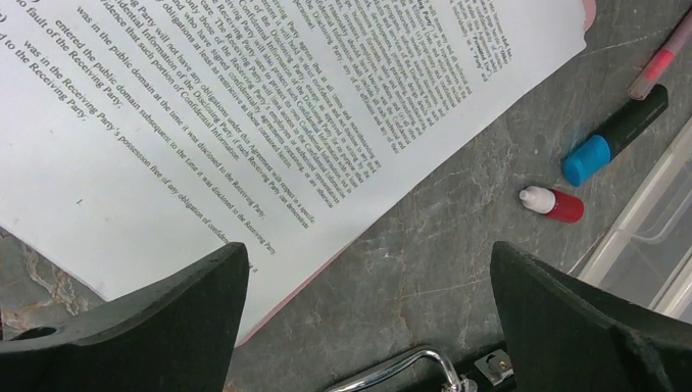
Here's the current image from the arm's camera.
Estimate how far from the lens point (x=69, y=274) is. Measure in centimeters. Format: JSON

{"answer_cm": 20}

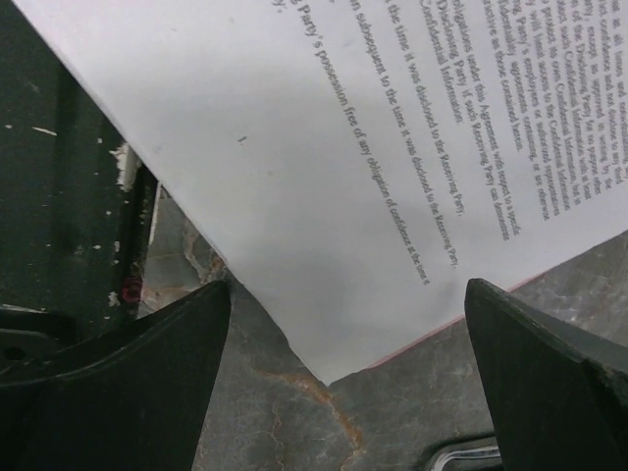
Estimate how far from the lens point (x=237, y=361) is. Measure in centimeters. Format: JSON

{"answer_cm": 18}

